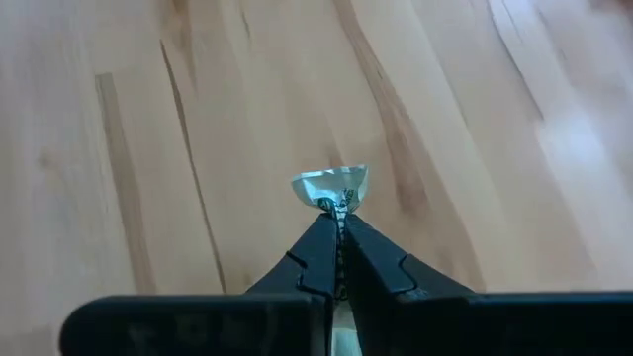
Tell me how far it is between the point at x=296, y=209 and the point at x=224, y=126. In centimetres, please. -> approx. 6.7 centimetres
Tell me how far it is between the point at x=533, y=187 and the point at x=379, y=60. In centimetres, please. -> approx. 13.0 centimetres
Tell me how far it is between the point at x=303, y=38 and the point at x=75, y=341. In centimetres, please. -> approx. 21.3 centimetres
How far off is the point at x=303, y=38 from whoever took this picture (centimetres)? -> approx. 21.6 centimetres
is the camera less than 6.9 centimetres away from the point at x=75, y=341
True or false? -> true
